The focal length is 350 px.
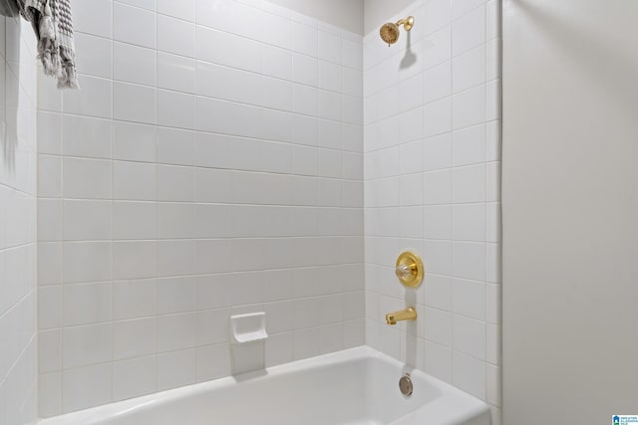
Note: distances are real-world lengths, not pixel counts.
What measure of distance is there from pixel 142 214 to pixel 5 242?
1.81 feet

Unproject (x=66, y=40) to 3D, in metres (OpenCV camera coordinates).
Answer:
(-0.61, -0.42, 0.86)

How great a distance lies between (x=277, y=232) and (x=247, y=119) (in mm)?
535

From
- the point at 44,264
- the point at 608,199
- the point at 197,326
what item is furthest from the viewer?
the point at 197,326

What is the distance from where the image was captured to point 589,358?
1.04m

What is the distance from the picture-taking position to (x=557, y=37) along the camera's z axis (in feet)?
3.69

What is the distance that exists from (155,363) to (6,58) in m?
1.11

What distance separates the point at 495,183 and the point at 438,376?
840mm

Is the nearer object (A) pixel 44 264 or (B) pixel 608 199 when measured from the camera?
(B) pixel 608 199

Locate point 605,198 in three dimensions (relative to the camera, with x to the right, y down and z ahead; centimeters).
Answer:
(82, -4, 101)

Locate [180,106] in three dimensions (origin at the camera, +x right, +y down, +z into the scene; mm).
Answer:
(-567, -434, 1450)

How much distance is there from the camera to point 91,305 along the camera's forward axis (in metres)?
1.28

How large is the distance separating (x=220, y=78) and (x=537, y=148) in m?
1.27

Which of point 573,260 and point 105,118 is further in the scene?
point 105,118

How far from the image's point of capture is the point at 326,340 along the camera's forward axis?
1797 mm

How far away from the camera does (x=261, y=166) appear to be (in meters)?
1.63

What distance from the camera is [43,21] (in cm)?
75

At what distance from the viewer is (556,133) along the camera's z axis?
3.69 ft

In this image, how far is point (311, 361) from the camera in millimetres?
1705

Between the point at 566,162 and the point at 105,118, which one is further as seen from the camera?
the point at 105,118

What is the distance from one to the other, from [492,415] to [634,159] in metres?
0.97

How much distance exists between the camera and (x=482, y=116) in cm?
133

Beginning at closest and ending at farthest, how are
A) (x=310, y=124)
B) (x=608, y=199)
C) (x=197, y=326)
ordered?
1. (x=608, y=199)
2. (x=197, y=326)
3. (x=310, y=124)
